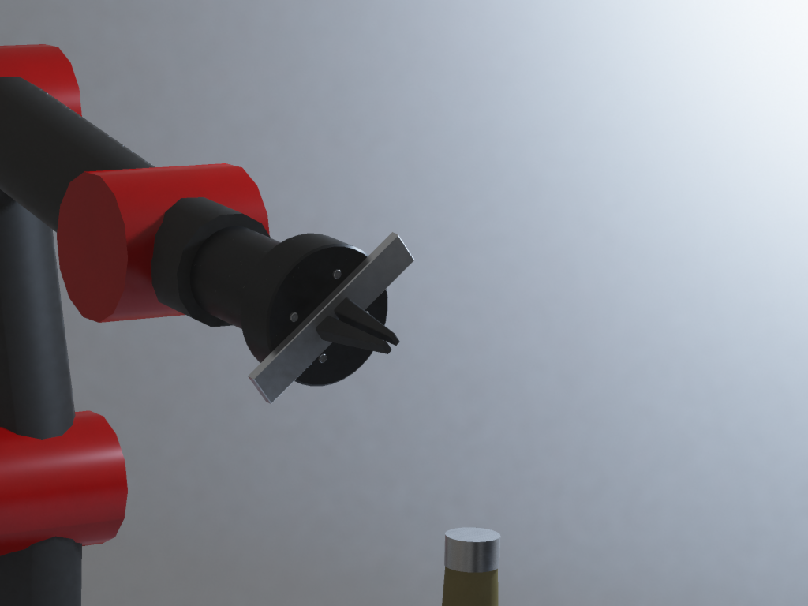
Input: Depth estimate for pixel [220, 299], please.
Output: Roughly 1.70 m.
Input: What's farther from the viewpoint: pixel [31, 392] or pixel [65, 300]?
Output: Pixel [65, 300].
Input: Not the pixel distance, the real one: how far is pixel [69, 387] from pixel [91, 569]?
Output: Roughly 0.51 m.
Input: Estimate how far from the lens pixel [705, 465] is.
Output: Roughly 2.21 m.
